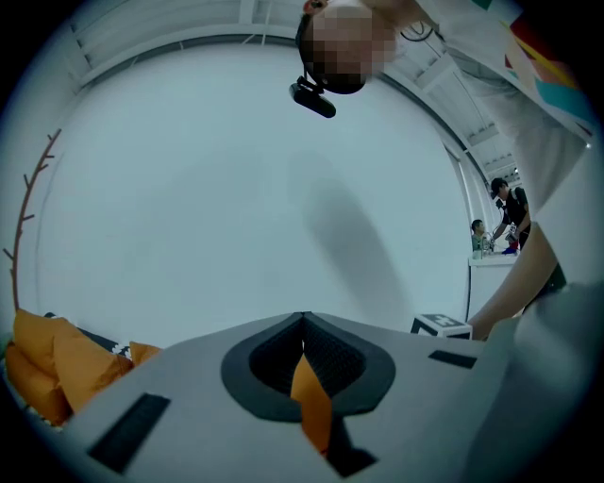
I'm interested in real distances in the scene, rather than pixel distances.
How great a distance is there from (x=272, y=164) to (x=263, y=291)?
0.412m

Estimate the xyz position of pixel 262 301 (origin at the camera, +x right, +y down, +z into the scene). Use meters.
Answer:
(-0.115, 0.171, 0.390)

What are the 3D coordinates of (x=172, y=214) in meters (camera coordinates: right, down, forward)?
(-0.391, -0.085, 0.337)

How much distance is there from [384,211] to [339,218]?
9.49 inches

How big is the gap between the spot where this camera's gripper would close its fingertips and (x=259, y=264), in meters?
0.318

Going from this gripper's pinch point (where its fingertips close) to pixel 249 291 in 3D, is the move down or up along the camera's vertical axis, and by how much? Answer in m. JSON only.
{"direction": "down", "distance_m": 0.085}

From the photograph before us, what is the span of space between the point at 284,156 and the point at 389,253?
56.2 cm

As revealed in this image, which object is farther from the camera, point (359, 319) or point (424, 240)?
point (424, 240)

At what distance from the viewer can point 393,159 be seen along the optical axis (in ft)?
2.073

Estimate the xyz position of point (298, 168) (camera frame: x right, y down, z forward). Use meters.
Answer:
(-0.012, -0.263, 0.468)

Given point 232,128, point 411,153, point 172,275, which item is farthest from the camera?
point 411,153

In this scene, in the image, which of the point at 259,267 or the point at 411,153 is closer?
the point at 259,267

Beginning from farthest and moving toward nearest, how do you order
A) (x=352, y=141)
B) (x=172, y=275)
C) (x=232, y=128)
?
(x=352, y=141) > (x=232, y=128) > (x=172, y=275)

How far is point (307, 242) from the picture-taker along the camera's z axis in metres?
0.447

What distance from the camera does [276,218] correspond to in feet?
1.404

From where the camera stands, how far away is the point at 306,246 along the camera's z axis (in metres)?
0.444

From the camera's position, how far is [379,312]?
0.506 meters

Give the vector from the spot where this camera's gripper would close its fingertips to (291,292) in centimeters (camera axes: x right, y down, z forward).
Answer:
(-4.1, 9.9, 30.6)

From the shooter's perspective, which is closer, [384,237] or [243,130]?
[243,130]

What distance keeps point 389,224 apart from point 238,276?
2.010 feet

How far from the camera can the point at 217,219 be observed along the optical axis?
37.8 cm

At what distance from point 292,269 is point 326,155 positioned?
0.454m

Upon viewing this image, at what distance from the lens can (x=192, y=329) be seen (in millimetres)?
331

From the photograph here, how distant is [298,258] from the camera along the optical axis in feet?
1.423

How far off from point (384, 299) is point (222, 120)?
0.967 m

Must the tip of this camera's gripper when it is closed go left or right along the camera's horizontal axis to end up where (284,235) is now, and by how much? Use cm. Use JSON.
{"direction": "left", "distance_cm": 6.2}

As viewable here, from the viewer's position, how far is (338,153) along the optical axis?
20.76 inches
